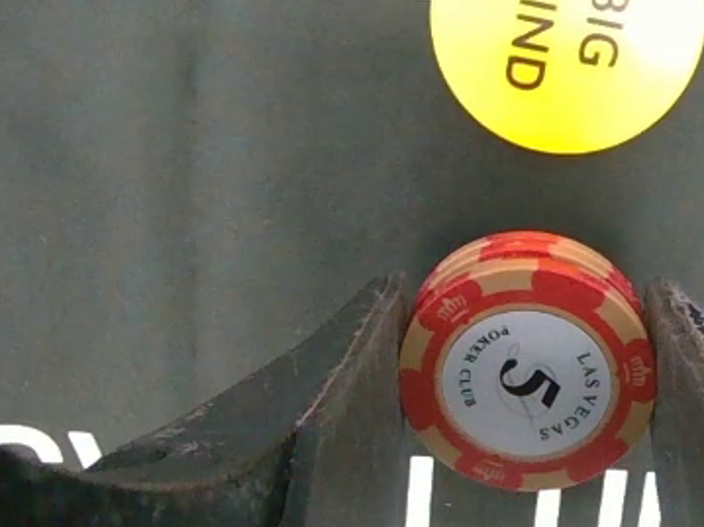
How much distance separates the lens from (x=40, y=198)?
174mm

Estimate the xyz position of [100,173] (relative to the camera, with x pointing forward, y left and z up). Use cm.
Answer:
(17.1, 4.5, 1.7)

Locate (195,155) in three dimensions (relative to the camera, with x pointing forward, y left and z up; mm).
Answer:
(167, 28, 20)

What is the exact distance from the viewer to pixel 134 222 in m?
0.17

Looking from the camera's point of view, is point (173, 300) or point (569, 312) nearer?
point (569, 312)

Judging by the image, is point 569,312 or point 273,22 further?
point 273,22

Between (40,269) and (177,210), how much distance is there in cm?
3.0

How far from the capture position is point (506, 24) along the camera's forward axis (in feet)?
0.47

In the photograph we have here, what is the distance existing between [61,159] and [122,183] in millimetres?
12

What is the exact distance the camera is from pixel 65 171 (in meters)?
0.17

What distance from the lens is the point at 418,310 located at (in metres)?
0.13

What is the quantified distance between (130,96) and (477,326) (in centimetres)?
8.1

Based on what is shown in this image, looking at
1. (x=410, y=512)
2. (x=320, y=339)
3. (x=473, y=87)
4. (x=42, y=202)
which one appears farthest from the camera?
(x=42, y=202)

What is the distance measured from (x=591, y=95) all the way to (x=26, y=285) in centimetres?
11.4

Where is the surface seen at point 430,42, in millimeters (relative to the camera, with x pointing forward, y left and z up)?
(152, -14, 40)

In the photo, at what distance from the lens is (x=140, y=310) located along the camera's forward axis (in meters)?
0.18

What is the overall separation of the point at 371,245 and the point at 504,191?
1.09 inches

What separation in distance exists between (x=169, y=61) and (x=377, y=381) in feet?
0.26

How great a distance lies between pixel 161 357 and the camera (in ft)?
0.59

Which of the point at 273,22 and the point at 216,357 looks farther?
the point at 216,357

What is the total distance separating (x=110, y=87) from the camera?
165 millimetres

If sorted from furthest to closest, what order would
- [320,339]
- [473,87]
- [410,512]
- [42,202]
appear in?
1. [42,202]
2. [473,87]
3. [320,339]
4. [410,512]

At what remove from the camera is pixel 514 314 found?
121 mm
